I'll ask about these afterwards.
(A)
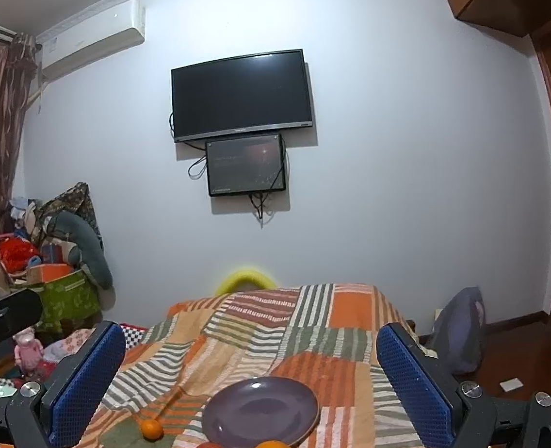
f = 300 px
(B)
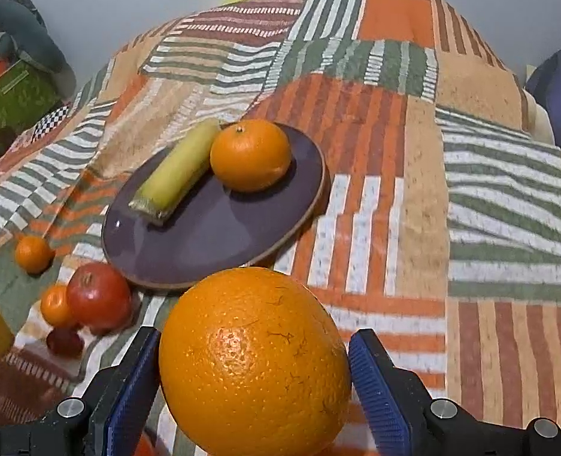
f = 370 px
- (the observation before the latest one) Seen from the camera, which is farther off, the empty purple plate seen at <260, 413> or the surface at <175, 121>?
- That would be the surface at <175, 121>.
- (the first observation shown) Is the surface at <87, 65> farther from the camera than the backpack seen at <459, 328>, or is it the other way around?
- I'd go with the surface at <87, 65>.
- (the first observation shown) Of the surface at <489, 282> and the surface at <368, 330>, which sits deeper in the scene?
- My answer is the surface at <489, 282>.
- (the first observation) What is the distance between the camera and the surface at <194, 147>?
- Somewhere near 1.54 m.
